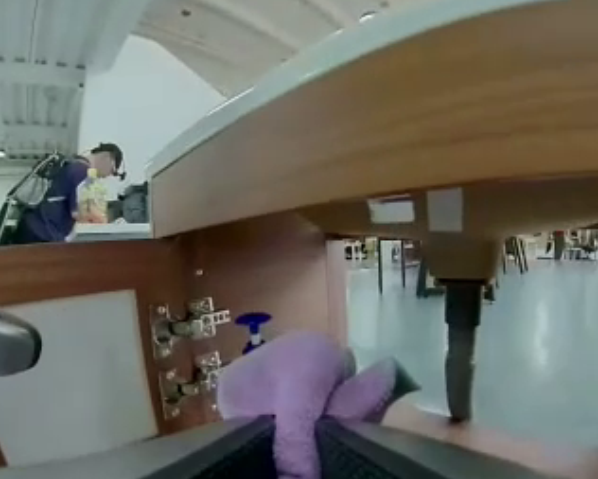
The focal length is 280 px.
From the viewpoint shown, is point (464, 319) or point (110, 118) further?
point (110, 118)

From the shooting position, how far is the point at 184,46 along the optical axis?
265.45 inches

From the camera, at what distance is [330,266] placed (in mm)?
559

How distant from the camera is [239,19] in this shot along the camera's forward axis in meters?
6.208

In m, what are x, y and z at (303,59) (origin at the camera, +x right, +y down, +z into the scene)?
(0.003, -0.107, 0.158)

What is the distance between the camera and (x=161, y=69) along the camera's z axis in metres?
3.664

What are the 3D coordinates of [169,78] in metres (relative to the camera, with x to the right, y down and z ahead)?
(-1.864, -2.387, 3.770)

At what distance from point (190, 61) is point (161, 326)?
9.189 meters

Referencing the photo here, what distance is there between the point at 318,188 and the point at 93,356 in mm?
272

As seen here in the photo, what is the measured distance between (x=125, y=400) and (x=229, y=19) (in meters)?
8.279

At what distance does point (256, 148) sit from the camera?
18.5 centimetres

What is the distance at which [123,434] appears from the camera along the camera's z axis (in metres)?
0.240

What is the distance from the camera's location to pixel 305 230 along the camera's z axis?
510 millimetres

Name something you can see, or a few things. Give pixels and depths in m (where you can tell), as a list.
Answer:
- cloth (296,404)
- drain pipe (458,339): 0.259 m

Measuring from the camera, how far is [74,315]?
0.744 feet

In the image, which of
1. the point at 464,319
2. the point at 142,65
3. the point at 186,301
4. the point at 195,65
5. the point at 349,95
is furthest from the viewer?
the point at 195,65

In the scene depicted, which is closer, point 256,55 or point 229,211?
point 229,211

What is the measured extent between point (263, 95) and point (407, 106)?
0.334 feet
